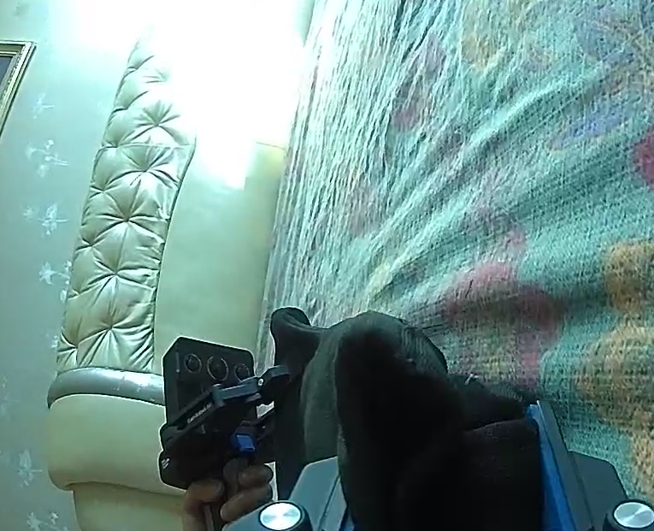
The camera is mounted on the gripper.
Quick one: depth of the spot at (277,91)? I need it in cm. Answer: Around 142.5 cm.
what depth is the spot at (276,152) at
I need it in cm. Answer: 138.7 cm or so.
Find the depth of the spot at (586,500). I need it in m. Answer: About 0.076 m.
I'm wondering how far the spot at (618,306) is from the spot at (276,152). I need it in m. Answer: Approximately 1.312 m.
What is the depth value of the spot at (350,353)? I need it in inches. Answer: That's 4.0 in.
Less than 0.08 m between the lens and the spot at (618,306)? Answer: No.
